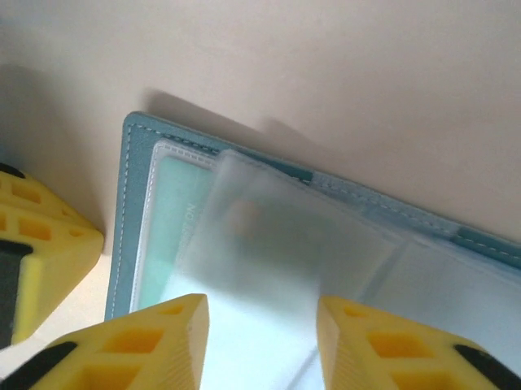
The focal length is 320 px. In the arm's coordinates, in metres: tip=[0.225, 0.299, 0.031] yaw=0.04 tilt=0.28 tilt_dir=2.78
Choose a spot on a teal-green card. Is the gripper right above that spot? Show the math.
Teal-green card: pixel (175, 231)
Where the gripper would land: (271, 288)
Gap right in the picture ≈ -0.035 m
Gap up in the picture ≈ 0.014 m
Picture right, in the arm's axes = (cos(yaw), sin(yaw)) = (cos(0.04), sin(0.04)) = (0.999, 0.040)
Picture up, in the arm's axes = (-sin(yaw), cos(yaw)) = (-0.040, 0.999)
Move = gap right × picture right + gap up × picture up = -0.035 × (0.999, 0.040) + 0.014 × (-0.040, 0.999) = (-0.036, 0.013) m
New position = tip + move = (0.225, 0.299) + (-0.036, 0.013) = (0.189, 0.312) m
Length of the move = √((-0.036)² + 0.013²) = 0.038 m
Lined up (within 0.02 m)? 0.038 ≥ 0.02, so no
